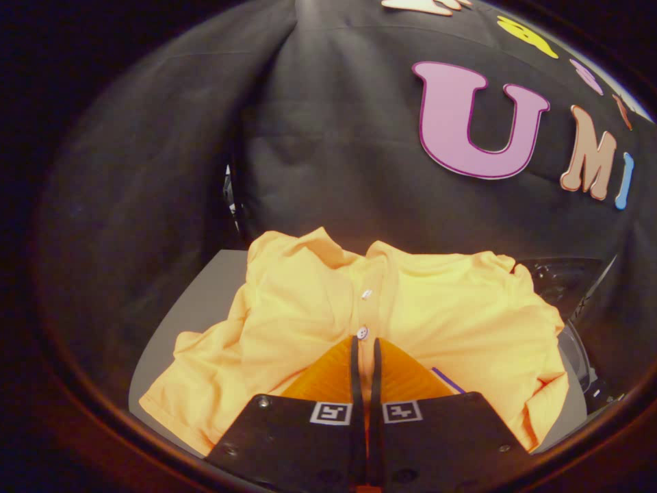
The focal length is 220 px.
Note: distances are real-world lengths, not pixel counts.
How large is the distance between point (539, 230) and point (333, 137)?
0.585 metres

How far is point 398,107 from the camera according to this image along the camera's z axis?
33.9 cm

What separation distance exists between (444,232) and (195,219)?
51.8cm

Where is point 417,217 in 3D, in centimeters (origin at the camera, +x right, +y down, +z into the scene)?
(19.6, -7.6, 46.6)

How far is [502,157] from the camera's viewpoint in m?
0.331

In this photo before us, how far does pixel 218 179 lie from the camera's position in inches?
14.21

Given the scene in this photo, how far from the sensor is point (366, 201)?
0.464 m

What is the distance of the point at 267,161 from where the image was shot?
43.4 centimetres

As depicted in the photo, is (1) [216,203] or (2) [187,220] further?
(1) [216,203]

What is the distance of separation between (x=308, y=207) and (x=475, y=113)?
1.391 ft

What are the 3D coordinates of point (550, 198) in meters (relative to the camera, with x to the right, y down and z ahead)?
(0.539, -0.153, 0.338)

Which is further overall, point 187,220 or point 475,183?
point 475,183

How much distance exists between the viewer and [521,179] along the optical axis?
13.49 inches

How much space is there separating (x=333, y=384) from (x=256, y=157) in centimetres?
47.5

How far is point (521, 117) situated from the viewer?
25.0 cm

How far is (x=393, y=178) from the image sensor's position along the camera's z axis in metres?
0.426

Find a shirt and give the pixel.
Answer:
(406, 308)

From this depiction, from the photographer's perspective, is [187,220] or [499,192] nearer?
[187,220]
